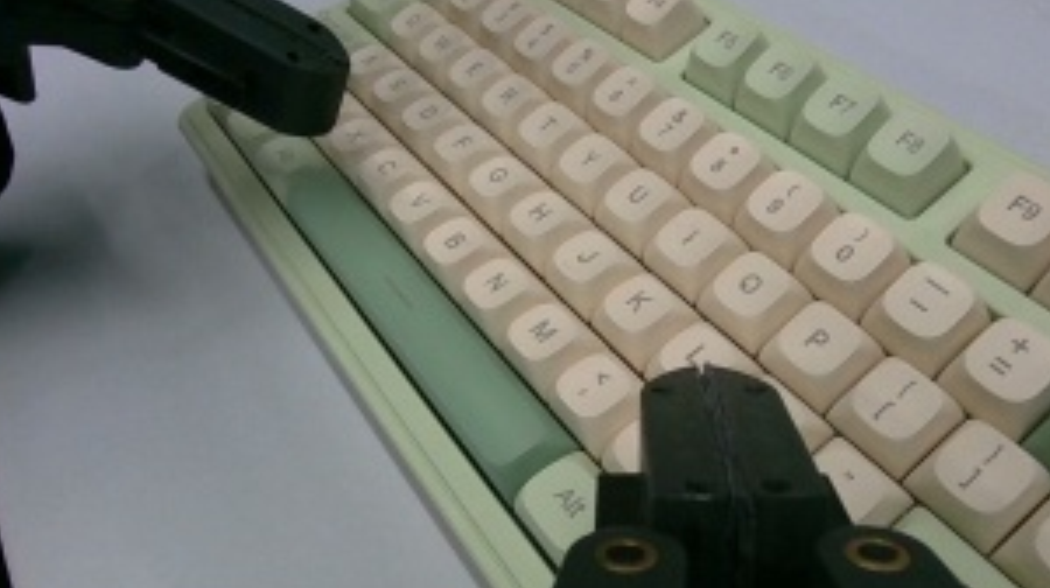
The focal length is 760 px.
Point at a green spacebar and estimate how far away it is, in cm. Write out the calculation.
Position in the image: (491, 407)
Opposite edges: (389, 347), (449, 298)
Apparent size = √((449 - 389)² + (347 - 298)²) = 77 px
Real size ≈ 1.7 cm
Distance from the camera = focal length × real size / apparent size = 760 × 1.7 / 77 = 16.8 cm
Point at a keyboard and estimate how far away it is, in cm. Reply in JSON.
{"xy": [614, 197], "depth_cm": 17.8}
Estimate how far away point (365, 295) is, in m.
0.181
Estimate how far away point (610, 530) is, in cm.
7.3
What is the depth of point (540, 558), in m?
0.141
